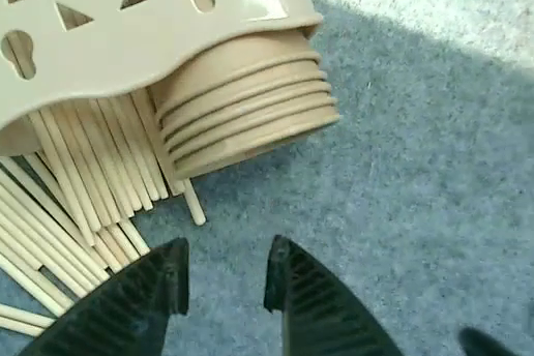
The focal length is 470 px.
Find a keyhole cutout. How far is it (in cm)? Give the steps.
Pixel: (17, 46)
Endpoints: (15, 30), (20, 75)
Apparent size = √((20 - 15)² + (75 - 30)²) = 45 px
Actual size ≈ 1.6 cm
Depth = focal length × actual size / apparent size = 470 × 1.6 / 45 = 16.7 cm
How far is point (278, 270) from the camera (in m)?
0.122
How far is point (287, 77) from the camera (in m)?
0.169
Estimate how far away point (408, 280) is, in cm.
25.3
